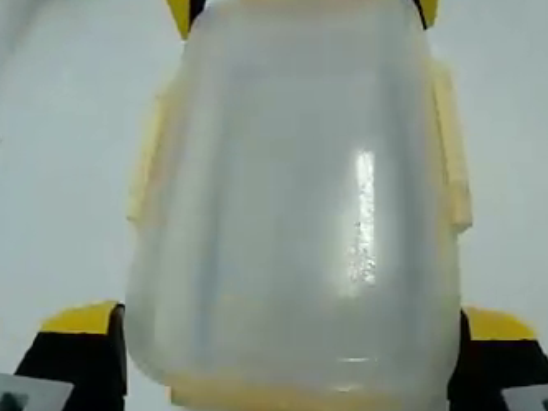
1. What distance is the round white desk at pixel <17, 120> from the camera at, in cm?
approx. 27.9 cm
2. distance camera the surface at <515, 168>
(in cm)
approx. 16.3 cm
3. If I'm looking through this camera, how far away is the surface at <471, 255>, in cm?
approx. 15.8 cm
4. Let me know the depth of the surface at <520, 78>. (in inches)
approx. 7.0 in
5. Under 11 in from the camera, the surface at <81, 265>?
yes
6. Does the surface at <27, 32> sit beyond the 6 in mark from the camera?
yes
